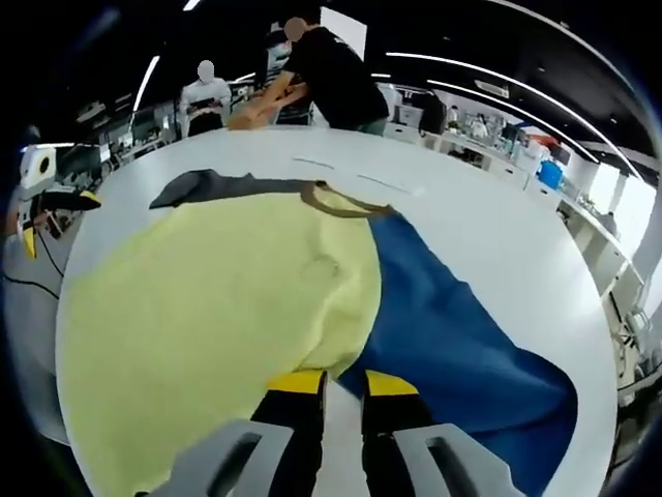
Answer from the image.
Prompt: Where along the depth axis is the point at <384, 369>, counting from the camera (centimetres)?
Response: 12.0 centimeters

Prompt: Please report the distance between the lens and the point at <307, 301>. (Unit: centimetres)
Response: 15.4 centimeters

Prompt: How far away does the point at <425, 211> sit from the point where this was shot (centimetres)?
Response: 30.0 centimeters

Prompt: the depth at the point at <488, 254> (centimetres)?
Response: 23.6 centimeters

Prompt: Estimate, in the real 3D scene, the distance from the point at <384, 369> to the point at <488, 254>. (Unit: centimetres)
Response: 21.7 centimeters

